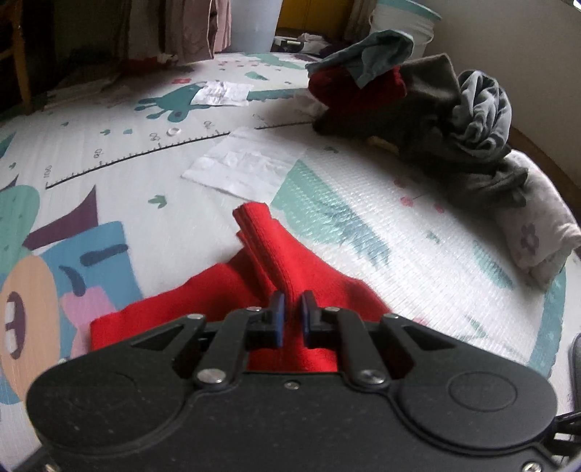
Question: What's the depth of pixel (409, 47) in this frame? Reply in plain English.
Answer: Maybe 34.4 centimeters.

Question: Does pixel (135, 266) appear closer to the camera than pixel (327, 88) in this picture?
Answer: yes

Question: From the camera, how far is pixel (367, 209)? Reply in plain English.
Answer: It's roughly 35.6 centimeters from the lens.

